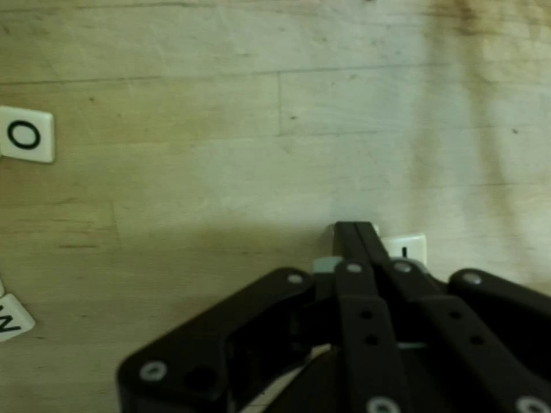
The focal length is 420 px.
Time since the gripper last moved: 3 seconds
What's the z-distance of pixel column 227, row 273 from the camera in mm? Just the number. 182
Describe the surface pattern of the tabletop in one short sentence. It has a wood grain with thin seam lines between planks.
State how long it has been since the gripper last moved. 3 seconds
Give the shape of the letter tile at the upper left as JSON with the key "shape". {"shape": "roughly square"}
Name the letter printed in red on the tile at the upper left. It's a black O, not red.
